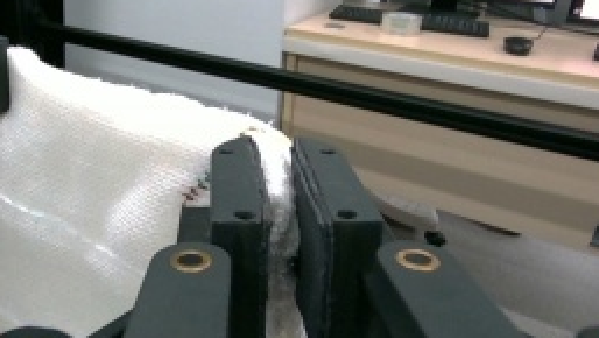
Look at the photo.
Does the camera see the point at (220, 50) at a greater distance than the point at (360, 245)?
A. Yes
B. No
A. Yes
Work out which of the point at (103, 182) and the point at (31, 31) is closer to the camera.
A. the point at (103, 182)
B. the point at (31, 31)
A. the point at (103, 182)
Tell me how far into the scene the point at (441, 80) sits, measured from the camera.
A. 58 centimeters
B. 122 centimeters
B. 122 centimeters
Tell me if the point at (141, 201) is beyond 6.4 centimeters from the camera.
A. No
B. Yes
B. Yes
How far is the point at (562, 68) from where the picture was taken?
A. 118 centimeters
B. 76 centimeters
A. 118 centimeters
